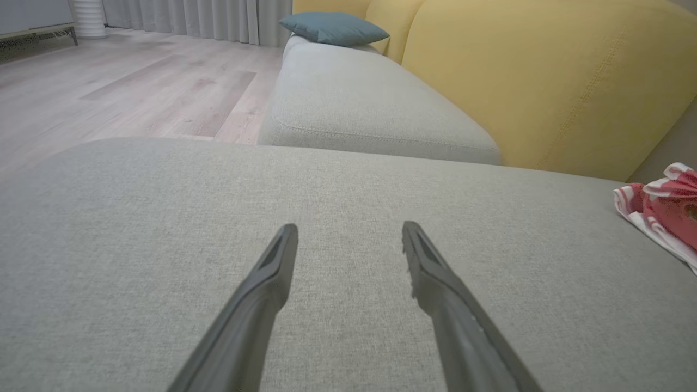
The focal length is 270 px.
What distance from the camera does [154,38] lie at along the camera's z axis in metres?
2.569

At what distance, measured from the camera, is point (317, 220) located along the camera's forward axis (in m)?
0.237

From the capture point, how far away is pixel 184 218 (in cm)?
21.8

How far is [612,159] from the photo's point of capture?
574 mm

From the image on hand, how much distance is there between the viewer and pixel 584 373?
0.161 meters

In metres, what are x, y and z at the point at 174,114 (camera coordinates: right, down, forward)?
(-0.830, -0.448, 1.246)

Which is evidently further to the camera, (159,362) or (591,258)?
(591,258)

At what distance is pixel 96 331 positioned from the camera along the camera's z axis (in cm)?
14.1

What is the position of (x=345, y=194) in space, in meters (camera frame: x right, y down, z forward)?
(-0.003, -0.014, 0.277)

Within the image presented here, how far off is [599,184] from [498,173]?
21.6 cm

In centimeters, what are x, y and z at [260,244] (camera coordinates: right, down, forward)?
(-6.8, 2.8, 20.6)

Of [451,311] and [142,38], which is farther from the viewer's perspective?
[142,38]

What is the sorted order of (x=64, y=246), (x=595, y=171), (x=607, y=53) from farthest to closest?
(x=595, y=171), (x=607, y=53), (x=64, y=246)

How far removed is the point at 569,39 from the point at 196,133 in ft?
4.145

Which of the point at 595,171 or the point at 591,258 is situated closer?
the point at 591,258

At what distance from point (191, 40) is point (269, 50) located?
0.824 m

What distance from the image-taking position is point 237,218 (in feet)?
0.740

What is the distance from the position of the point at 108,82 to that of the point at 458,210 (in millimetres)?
2021

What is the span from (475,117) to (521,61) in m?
0.182

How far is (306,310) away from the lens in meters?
0.169

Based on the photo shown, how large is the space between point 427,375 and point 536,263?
0.152 m

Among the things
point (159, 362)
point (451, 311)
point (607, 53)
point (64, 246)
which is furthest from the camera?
point (607, 53)

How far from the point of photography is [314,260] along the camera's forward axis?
0.656ft
